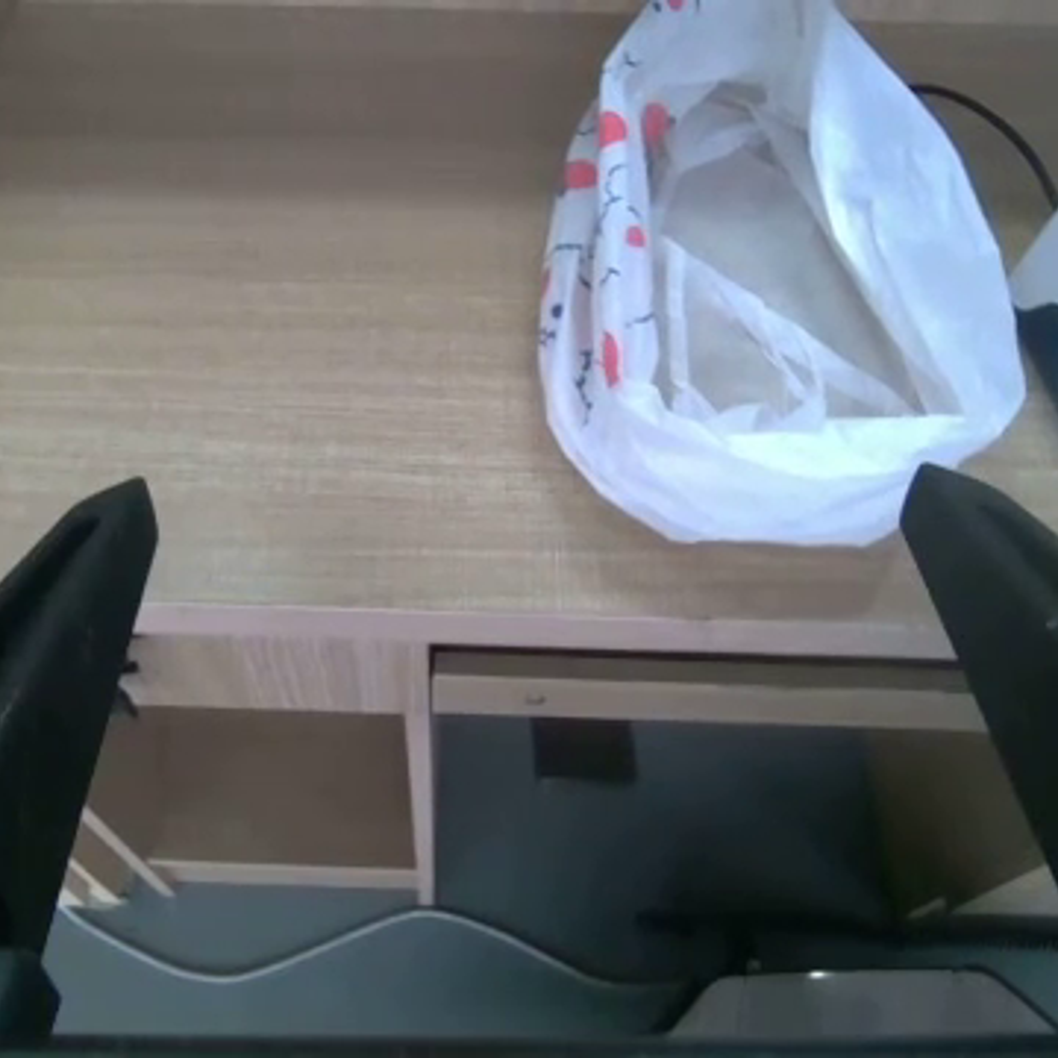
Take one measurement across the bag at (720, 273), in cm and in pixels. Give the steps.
Real span: about 20.5 cm
Edges: (545, 273), (1003, 273)
Apparent span = 1003 - 545 = 458 px
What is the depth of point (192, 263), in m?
0.512
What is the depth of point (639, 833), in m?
1.056
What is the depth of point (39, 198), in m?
0.539
